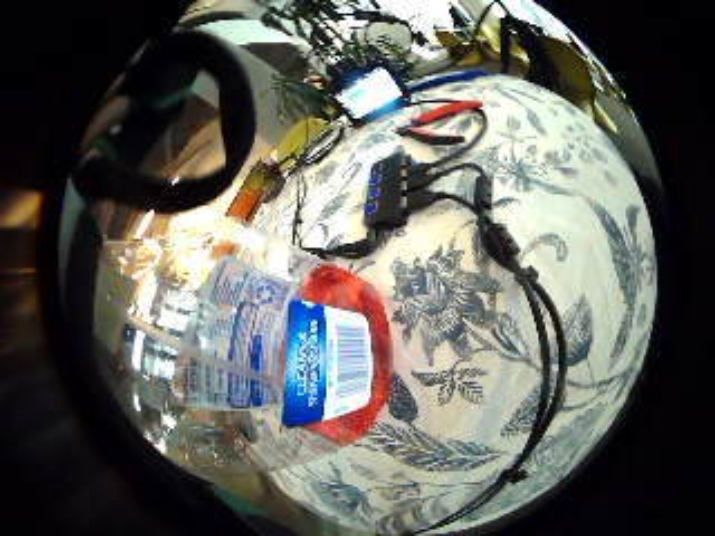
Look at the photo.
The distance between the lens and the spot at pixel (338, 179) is 0.249 meters.
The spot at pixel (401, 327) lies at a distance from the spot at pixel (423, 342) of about 0.019 meters.
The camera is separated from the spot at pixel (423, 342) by 0.100 meters.
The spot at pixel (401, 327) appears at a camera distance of 0.113 meters.
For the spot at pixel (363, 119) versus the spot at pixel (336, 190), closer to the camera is the spot at pixel (336, 190).
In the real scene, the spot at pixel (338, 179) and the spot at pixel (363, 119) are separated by 0.167 meters, point to point.
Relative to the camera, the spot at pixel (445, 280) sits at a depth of 0.106 meters.
